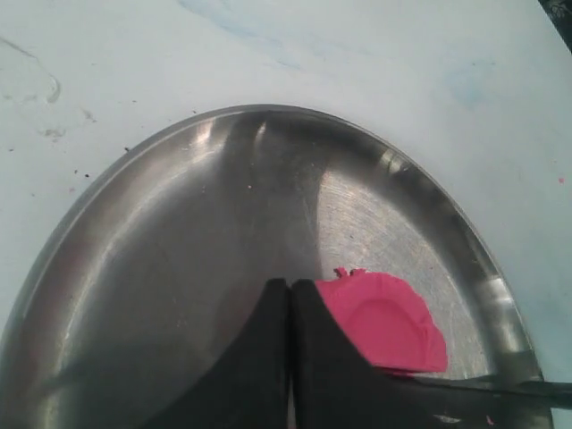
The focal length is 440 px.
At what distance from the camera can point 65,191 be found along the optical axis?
0.167 meters

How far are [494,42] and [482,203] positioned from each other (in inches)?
8.48

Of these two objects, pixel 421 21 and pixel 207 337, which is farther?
pixel 421 21

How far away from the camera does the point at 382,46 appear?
32.5 centimetres

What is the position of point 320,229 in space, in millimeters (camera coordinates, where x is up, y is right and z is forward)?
(-18, 18, 219)

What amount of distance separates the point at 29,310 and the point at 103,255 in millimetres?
28

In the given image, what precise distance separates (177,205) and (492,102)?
31.6cm

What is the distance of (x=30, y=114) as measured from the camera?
170 mm

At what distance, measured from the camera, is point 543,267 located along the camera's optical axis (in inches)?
12.63

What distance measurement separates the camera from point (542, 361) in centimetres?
27.2

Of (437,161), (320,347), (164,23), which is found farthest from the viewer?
(437,161)

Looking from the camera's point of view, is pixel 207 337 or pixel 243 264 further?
pixel 243 264

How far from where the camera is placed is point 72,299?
5.86 inches

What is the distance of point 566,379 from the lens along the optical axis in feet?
0.915

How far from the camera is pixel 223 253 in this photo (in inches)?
7.23

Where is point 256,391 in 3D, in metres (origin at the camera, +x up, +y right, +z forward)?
(-0.030, -0.004, 0.068)

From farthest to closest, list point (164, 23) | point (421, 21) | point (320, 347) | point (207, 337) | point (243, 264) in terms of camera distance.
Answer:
point (421, 21)
point (164, 23)
point (243, 264)
point (207, 337)
point (320, 347)

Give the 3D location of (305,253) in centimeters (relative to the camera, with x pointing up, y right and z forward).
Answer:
(-2.8, 1.0, 20.8)

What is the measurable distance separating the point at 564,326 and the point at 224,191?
0.853ft

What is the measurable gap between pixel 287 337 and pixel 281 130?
14.3cm

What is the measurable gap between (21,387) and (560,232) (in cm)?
37.7

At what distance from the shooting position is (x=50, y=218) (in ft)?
0.526

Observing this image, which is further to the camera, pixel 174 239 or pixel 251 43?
pixel 251 43
